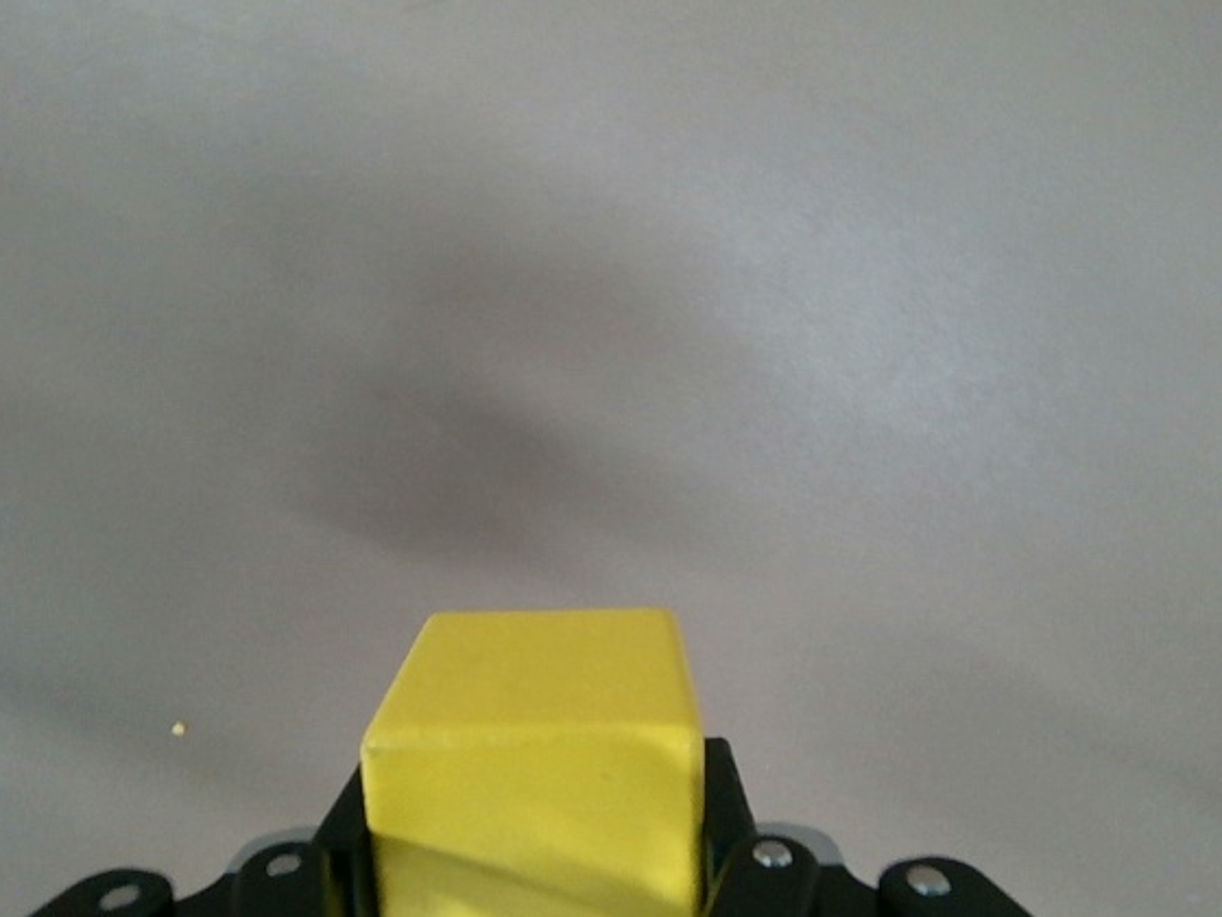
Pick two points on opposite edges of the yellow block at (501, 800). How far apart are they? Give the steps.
Real span ≈ 5.0 cm
Opposite edges: (367, 800), (701, 800)
Apparent span = 701 - 367 = 334 px
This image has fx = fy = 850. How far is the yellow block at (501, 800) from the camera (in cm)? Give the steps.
Depth = focal length · real span / apparent span = 850 · 5.0 / 334 = 12.7 cm
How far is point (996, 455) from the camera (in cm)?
29.8
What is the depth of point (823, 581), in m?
0.312
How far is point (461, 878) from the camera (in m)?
0.128
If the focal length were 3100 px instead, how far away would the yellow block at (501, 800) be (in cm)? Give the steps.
Depth = focal length · real span / apparent span = 3100 · 5.0 / 334 = 46.4 cm
